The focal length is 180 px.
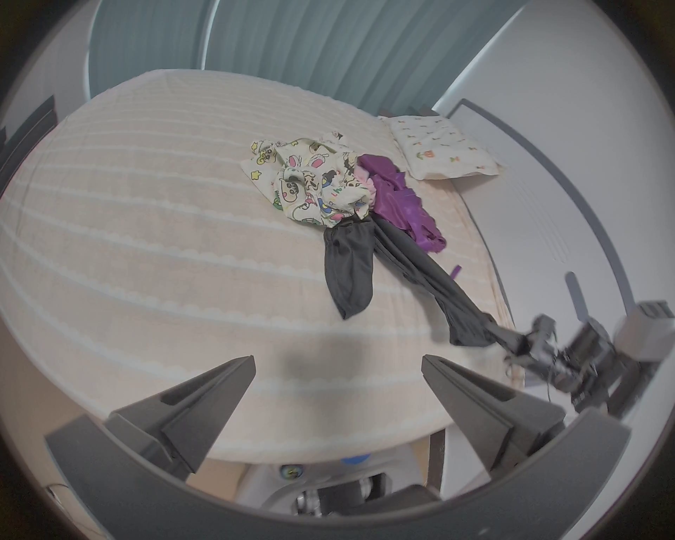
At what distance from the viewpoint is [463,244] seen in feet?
1.862

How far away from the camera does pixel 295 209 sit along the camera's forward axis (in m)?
0.292

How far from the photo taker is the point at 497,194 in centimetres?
58.3

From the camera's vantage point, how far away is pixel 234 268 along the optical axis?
0.234m

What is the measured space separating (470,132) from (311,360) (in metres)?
1.251

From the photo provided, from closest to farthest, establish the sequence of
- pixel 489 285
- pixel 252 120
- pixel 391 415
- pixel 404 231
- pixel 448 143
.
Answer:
pixel 391 415 → pixel 404 231 → pixel 252 120 → pixel 489 285 → pixel 448 143

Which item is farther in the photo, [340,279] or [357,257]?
[357,257]

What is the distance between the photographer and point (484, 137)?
2.051ft

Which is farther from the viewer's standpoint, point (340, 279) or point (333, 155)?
point (333, 155)

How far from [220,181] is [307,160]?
0.607 ft

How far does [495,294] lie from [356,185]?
0.623 metres

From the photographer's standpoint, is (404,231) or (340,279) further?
(404,231)

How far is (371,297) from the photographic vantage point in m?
0.301

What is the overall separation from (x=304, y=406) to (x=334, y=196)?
29.7 centimetres

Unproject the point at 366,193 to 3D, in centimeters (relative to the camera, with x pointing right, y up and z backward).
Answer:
(4.8, 12.3, -28.0)

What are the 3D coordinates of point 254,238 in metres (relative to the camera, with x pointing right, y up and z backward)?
(-0.128, 0.049, -0.266)

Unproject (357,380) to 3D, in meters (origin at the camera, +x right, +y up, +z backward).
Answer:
(0.029, -0.155, -0.231)

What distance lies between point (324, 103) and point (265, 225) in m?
0.901

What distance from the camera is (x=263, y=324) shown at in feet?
0.718

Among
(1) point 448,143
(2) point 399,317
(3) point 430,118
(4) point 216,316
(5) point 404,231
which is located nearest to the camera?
(4) point 216,316

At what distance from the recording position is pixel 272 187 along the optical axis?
30.7 centimetres

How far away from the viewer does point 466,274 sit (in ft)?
1.594

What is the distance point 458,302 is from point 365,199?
9.23 inches
